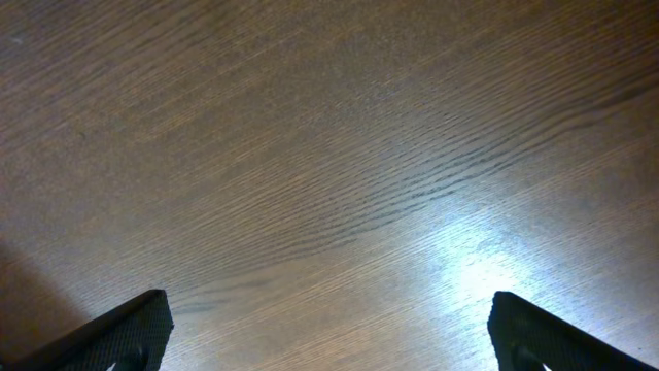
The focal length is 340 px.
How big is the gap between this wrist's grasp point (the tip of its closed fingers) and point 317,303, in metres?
0.19

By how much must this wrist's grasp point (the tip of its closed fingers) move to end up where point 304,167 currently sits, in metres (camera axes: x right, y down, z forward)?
(-0.016, -0.047, 0.142)

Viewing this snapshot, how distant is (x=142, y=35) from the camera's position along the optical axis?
0.21 m

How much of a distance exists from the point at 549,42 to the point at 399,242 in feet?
0.56

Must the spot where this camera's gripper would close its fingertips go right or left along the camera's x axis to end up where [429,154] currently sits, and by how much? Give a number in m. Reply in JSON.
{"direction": "right", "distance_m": 0.073}

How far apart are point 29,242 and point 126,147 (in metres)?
0.11

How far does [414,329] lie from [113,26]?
0.31m

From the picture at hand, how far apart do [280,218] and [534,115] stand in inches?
7.65

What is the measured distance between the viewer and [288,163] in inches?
9.26

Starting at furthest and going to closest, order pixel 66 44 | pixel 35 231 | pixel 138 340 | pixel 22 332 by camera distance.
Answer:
pixel 22 332 → pixel 35 231 → pixel 66 44 → pixel 138 340

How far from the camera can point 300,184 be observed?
241 millimetres

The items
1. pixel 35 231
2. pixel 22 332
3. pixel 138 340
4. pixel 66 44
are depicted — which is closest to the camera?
pixel 138 340

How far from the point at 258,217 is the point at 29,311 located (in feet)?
0.67

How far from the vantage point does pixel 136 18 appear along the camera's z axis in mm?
203

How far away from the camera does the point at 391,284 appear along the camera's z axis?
0.886ft

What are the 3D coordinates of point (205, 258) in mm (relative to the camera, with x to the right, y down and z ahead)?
(-93, 57, 256)

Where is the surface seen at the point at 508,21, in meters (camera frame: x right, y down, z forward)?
(0.116, -0.104, 0.211)

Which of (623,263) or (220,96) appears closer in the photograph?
(220,96)

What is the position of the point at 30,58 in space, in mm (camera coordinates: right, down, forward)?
(-185, -79, 207)

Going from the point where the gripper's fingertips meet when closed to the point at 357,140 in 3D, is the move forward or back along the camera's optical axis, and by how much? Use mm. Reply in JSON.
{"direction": "forward", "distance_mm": 137}

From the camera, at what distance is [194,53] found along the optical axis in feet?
0.69

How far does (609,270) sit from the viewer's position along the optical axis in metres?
0.27

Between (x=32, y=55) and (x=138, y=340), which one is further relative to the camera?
(x=32, y=55)

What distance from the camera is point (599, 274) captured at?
276mm

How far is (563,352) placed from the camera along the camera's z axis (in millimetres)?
66

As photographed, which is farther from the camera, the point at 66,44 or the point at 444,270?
the point at 444,270

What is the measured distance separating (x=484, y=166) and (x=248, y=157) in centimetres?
16.9
